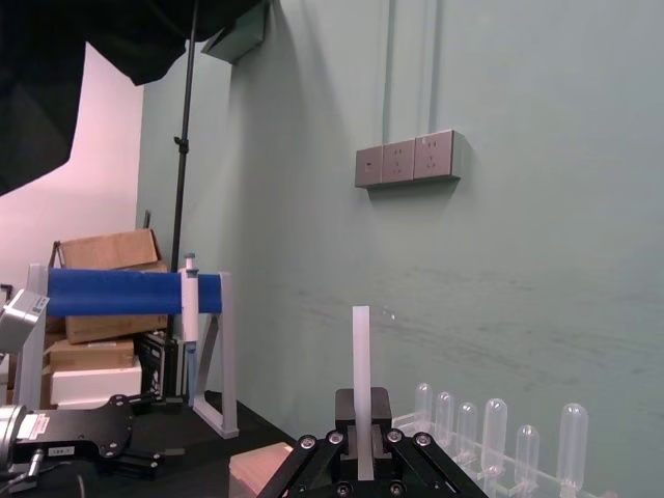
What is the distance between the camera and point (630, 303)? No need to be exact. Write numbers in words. Five hundred sixty-six millimetres
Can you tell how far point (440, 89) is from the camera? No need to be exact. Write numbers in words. Eight hundred thirty millimetres
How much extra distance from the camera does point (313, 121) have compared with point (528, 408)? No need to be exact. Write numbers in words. Four hundred eighty-seven millimetres
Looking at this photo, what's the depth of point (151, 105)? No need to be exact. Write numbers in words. Two thousand three hundred sixty-four millimetres
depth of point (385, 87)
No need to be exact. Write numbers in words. Nine hundred forty-eight millimetres
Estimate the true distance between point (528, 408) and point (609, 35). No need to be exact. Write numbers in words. Five hundred ninety millimetres
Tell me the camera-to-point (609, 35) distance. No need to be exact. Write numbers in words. Six hundred five millimetres
